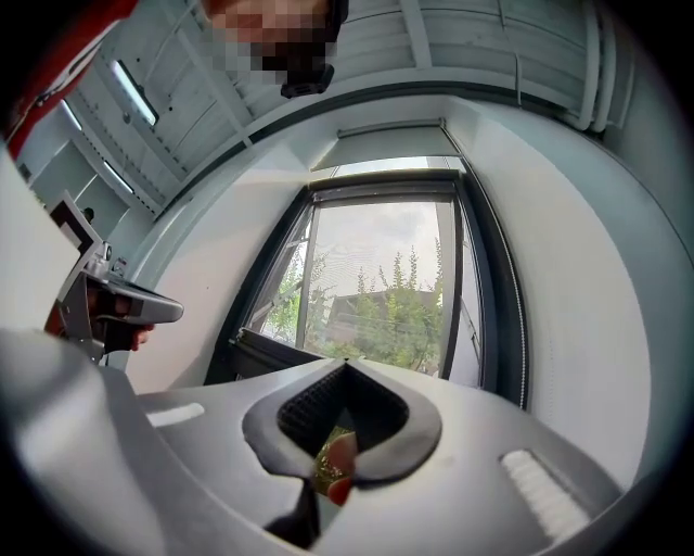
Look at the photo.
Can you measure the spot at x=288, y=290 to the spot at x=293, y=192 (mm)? 454
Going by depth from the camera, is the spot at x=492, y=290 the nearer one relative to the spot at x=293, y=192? Yep
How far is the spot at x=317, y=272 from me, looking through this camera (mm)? 804
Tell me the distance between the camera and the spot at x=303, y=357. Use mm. 384
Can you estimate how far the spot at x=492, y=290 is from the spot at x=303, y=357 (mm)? 486
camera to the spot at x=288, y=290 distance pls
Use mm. 715
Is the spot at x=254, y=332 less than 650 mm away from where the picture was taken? Yep
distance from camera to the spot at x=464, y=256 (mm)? 525
